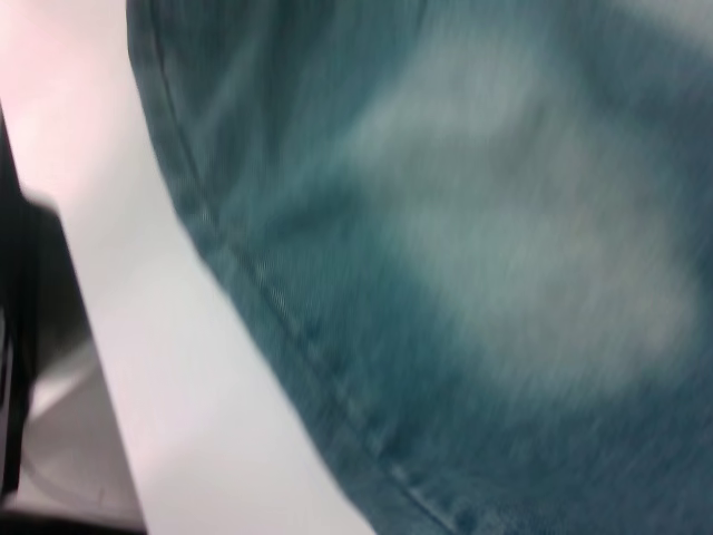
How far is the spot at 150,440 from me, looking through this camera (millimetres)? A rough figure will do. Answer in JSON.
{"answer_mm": 324}

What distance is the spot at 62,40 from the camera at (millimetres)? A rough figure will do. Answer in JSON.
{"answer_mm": 529}

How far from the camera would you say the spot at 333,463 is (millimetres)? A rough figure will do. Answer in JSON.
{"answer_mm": 268}

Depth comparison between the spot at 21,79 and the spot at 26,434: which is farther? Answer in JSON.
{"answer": "spot at 26,434"}

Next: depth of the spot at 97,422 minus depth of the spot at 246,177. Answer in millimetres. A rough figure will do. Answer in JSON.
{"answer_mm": 366}

